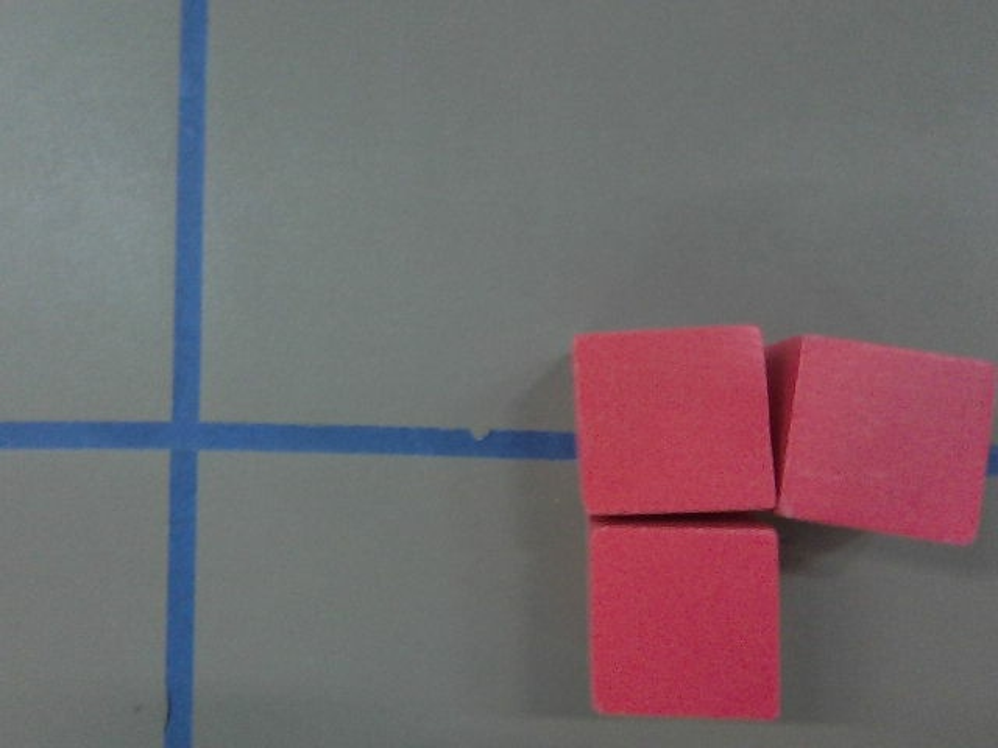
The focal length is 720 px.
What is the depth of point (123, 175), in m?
0.261
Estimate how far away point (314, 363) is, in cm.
25.3
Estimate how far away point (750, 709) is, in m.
0.194
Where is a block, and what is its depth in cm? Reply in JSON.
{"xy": [881, 429], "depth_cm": 19.3}
